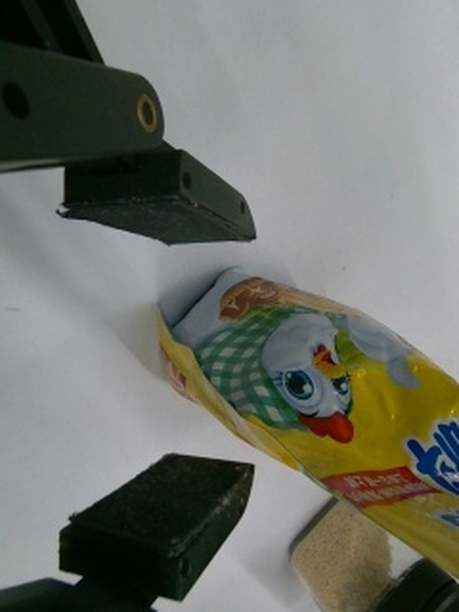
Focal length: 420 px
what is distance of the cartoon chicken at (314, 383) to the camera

12.7 centimeters

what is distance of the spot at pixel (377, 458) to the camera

11.3 centimeters

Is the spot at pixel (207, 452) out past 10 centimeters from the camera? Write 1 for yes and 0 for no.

1

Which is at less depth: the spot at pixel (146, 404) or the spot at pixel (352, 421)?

the spot at pixel (352, 421)

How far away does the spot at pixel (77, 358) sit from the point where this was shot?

17.5 centimeters

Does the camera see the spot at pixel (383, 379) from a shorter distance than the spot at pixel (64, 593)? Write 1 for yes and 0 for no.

0

